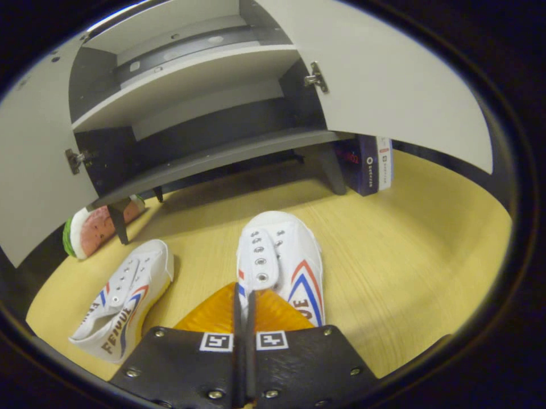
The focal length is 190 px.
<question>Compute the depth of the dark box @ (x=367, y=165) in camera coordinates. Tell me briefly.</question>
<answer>27.2 cm from the camera.</answer>
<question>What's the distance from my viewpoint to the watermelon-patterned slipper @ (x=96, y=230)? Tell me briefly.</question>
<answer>I'd say 32.2 cm.</answer>
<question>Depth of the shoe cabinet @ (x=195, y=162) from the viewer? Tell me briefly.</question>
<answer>I'd say 26.3 cm.</answer>
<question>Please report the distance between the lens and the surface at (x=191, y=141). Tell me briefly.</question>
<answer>The surface at (x=191, y=141) sits about 47.9 cm away.</answer>
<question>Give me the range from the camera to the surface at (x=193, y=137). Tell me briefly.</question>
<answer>47.5 cm or so.</answer>
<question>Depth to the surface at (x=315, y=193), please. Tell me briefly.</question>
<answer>35.2 cm.</answer>
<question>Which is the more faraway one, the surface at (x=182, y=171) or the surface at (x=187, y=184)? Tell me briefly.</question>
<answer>Farther: the surface at (x=187, y=184)</answer>
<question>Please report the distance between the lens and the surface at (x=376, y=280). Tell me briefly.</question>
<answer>Somewhere near 15.6 cm.</answer>
